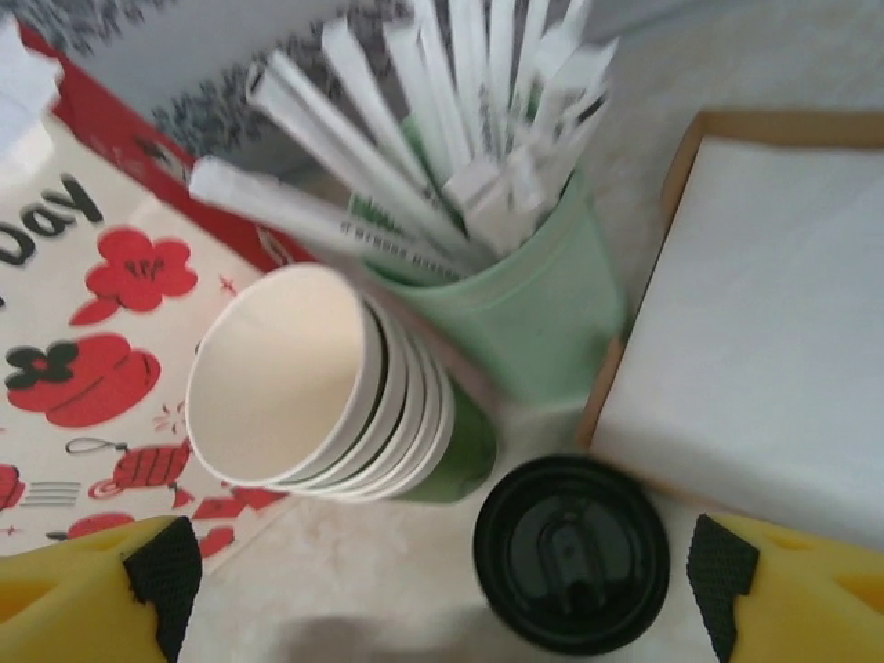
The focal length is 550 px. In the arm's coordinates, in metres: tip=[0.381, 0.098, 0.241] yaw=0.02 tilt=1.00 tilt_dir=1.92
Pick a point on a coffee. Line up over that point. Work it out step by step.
Coffee: pixel (569, 554)
Going straight down, the gripper lands at: (632, 586)
Gap right in the picture ≈ -0.030 m
Gap up in the picture ≈ 0.017 m
Picture right, in the arm's axes = (cos(yaw), sin(yaw)) = (cos(0.02), sin(0.02)) = (1.000, 0.020)
Picture up, in the arm's axes = (-sin(yaw), cos(yaw)) = (-0.020, 1.000)
Move = gap right × picture right + gap up × picture up = -0.030 × (1.000, 0.020) + 0.017 × (-0.020, 1.000) = (-0.030, 0.016) m
Target = tip + move = (0.381, 0.098) + (-0.030, 0.016) = (0.351, 0.114) m
Length of the move = √((-0.030)² + 0.016²) = 0.034 m
Lined up before the move (within 0.02 m)? 0.034 ≥ 0.02, so no
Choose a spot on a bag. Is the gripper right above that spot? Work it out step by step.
Bag: pixel (97, 276)
Going straight down, the gripper lands at: (632, 586)
Gap right in the picture ≈ -0.157 m
Gap up in the picture ≈ 0.107 m
Picture right, in the arm's axes = (cos(yaw), sin(yaw)) = (cos(0.02), sin(0.02)) = (1.000, 0.020)
Picture up, in the arm's axes = (-sin(yaw), cos(yaw)) = (-0.020, 1.000)
Move = gap right × picture right + gap up × picture up = -0.157 × (1.000, 0.020) + 0.107 × (-0.020, 1.000) = (-0.159, 0.104) m
Target = tip + move = (0.381, 0.098) + (-0.159, 0.104) = (0.222, 0.202) m
Length of the move = √((-0.159)² + 0.104²) = 0.190 m
Lined up (within 0.02 m)? 0.190 ≥ 0.02, so no
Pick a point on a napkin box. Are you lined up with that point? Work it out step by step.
Napkin box: pixel (774, 305)
Going straight down, the gripper lands at: (632, 586)
Gap right in the picture ≈ 0.091 m
Gap up in the picture ≈ 0.127 m
Picture right, in the arm's axes = (cos(yaw), sin(yaw)) = (cos(0.02), sin(0.02)) = (1.000, 0.020)
Picture up, in the arm's axes = (-sin(yaw), cos(yaw)) = (-0.020, 1.000)
Move = gap right × picture right + gap up × picture up = 0.091 × (1.000, 0.020) + 0.127 × (-0.020, 1.000) = (0.088, 0.129) m
Target = tip + move = (0.381, 0.098) + (0.088, 0.129) = (0.469, 0.227) m
Length of the move = √(0.088² + 0.129²) = 0.156 m
Lined up (within 0.02 m)? 0.156 ≥ 0.02, so no
